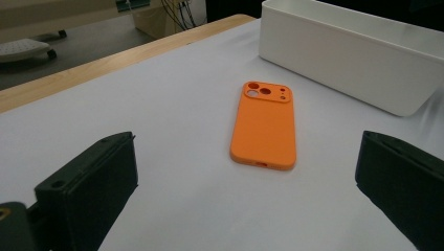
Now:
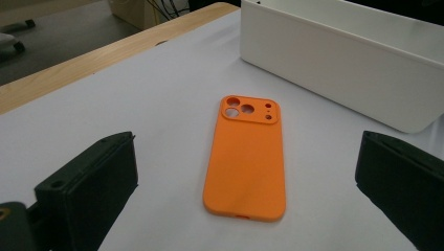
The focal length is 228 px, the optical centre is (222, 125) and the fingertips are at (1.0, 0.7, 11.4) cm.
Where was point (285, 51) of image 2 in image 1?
[298, 48]
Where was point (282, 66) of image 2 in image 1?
[295, 61]
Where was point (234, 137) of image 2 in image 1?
[254, 110]
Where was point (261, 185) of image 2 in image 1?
[276, 143]
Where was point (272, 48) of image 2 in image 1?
[287, 46]
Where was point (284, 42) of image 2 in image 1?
[297, 40]
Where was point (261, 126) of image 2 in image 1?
[276, 103]
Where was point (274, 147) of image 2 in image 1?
[287, 119]
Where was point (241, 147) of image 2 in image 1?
[260, 117]
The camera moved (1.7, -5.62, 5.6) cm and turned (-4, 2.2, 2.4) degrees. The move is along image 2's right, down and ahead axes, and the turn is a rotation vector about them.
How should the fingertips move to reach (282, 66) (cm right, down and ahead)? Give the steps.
Match in image 1: (295, 61)
Lens distortion: small
With the camera's turn undone = (295, 61) rotated by (4, -2.2, -2.4) degrees = (284, 41)
Disparity in y = 41 - 66 = -25 px
Pixels from centre = 41 - 125 = -84 px
Depth = (focal length · move down - pixels from centre · move ahead) / disparity = (228 · (-5.62) - (-84) · 5.6) / (-25) = (-1281.36 - (-470.4)) / (-25) = -810.96 / (-25) = 32.4 cm
Right of the camera = (x - centre x) · depth / focal length = (282 - 222) · 32.4 / 228 = 8.5 cm
Down from the camera = (y - centre y) · depth / focal length = (66 - 125) · 32.4 / 228 = -8.4 cm
From the fingertips = (right, down, depth) - fingertips = (8.5, -8.4, 32.4) - (1.0, 0.7, 11.4) = (7.5, -9.1, 21.0) cm
Between the fingers? no
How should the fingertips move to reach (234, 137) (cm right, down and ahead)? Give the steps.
Match in image 1: (254, 110)
Lens distortion: small
With the camera's turn undone = (254, 110) rotated by (4, -2.2, -2.4) degrees = (244, 93)
Disparity in y = 93 - 137 = -44 px
Pixels from centre = 93 - 125 = -32 px
Depth = (focal length · move down - pixels from centre · move ahead) / disparity = (228 · (-5.62) - (-32) · 5.6) / (-44) = (-1281.36 - (-179.2)) / (-44) = -1102.16 / (-44) = 25.0 cm
Right of the camera = (x - centre x) · depth / focal length = (234 - 222) · 25.0 / 228 = 1.3 cm
Down from the camera = (y - centre y) · depth / focal length = (137 - 125) · 25.0 / 228 = 1.3 cm
From the fingertips = (right, down, depth) - fingertips = (1.3, 1.3, 25.0) - (1.0, 0.7, 11.4) = (0.3, 0.6, 13.6) cm
Between the fingers? no
